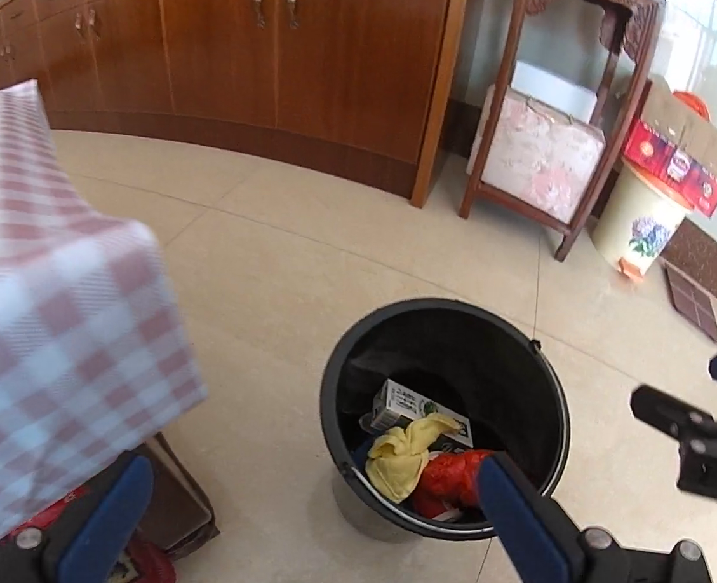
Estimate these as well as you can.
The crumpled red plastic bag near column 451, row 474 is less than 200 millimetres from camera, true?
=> No
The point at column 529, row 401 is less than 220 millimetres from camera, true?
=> No
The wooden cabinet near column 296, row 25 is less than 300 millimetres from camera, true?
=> No
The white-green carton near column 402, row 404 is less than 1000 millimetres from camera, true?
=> Yes
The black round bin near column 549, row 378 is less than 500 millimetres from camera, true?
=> Yes
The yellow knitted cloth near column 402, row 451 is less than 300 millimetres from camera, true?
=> No
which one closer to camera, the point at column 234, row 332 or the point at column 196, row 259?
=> The point at column 234, row 332
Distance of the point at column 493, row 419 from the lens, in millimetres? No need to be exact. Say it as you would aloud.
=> Four hundred forty-seven millimetres
